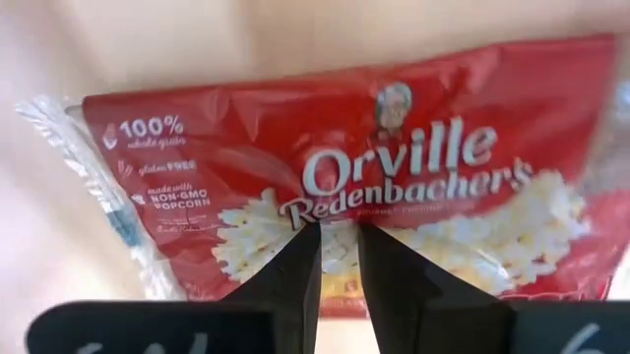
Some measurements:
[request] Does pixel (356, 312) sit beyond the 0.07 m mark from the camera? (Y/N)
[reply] Y
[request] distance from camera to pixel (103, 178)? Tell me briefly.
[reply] Roughly 0.099 m.
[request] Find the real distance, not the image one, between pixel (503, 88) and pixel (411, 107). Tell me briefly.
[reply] Looks like 0.023 m.
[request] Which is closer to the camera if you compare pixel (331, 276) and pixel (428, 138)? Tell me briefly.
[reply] Pixel (428, 138) is the nearer one.
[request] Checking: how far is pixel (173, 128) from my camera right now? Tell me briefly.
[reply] 0.086 m from the camera.
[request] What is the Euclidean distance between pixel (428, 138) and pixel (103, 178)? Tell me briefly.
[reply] Just about 0.098 m.
